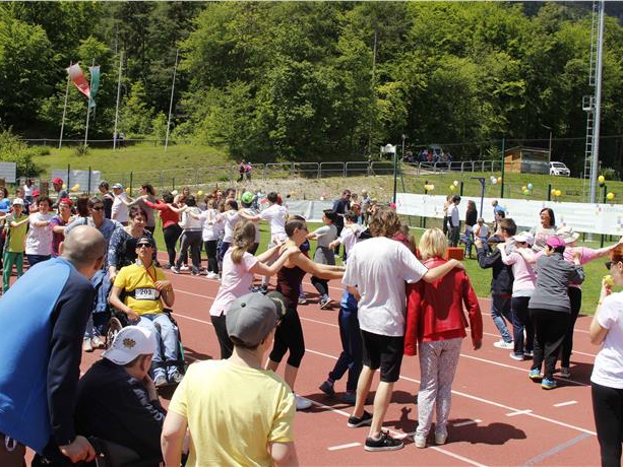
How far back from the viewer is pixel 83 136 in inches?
2775

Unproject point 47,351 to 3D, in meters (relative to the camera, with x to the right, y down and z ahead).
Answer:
(-1.25, 0.56, 3.47)

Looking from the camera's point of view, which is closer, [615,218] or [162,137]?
[615,218]

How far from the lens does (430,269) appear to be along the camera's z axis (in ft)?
20.6

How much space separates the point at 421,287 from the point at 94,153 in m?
59.0

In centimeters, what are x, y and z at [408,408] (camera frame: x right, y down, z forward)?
(99, 180, 752)

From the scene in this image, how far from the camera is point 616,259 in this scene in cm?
487

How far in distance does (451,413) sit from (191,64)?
68.8 metres

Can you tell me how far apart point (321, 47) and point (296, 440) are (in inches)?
2397

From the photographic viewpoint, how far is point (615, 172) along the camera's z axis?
2911 inches

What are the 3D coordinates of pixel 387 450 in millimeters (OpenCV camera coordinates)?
(647, 1841, 6216)

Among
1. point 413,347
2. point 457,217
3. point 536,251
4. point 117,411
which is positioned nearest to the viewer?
point 117,411

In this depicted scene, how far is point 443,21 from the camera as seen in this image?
260 feet

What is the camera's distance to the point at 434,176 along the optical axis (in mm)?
51226

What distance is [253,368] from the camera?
123 inches

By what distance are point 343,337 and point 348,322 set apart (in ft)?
0.79

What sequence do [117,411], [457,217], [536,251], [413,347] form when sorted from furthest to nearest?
[457,217] > [536,251] > [413,347] > [117,411]

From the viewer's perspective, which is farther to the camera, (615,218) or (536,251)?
(615,218)

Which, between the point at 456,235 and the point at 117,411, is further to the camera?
the point at 456,235

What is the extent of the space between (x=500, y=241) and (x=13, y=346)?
26.4ft

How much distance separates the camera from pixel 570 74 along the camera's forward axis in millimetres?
79461

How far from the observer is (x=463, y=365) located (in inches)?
366

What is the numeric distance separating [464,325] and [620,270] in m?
1.87
